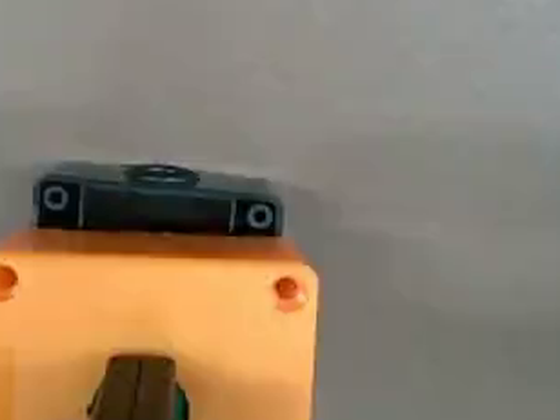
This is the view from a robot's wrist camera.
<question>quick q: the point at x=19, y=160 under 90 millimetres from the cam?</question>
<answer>no</answer>
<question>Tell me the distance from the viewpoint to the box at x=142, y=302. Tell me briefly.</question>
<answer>Estimated at 161 millimetres.</answer>
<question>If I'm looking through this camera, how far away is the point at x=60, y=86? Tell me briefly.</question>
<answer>Roughly 212 millimetres.</answer>
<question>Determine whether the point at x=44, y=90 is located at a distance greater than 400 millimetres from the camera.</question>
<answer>no</answer>
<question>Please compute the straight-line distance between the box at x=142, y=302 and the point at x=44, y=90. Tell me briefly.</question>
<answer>Roughly 88 millimetres in a straight line.</answer>
